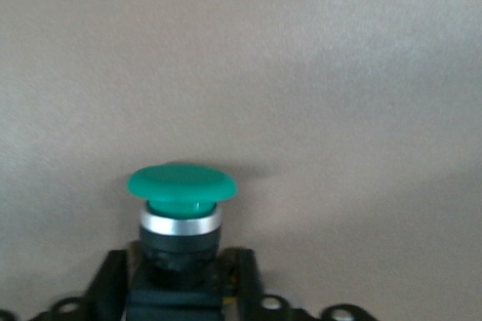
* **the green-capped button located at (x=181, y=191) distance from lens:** 14 centimeters
